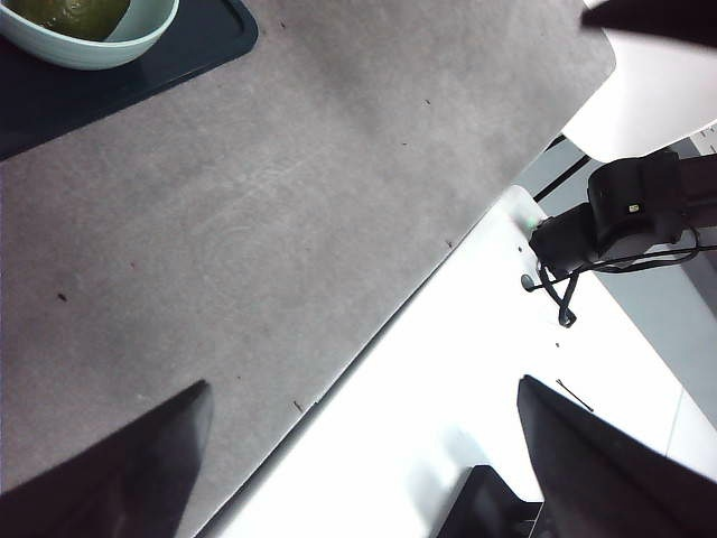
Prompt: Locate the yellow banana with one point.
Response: I can't spot any yellow banana.

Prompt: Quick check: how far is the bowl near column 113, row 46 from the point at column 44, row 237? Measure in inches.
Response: 4.7 in.

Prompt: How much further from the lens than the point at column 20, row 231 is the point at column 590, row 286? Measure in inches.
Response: 12.2 in.

